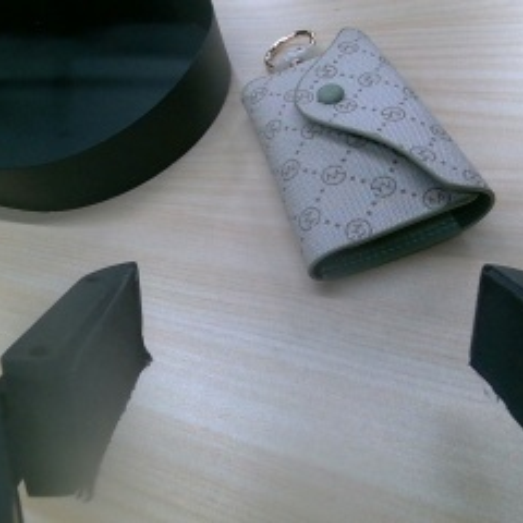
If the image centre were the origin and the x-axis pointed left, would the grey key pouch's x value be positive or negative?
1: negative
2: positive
1
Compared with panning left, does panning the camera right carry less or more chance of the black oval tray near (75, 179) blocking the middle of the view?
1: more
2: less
2
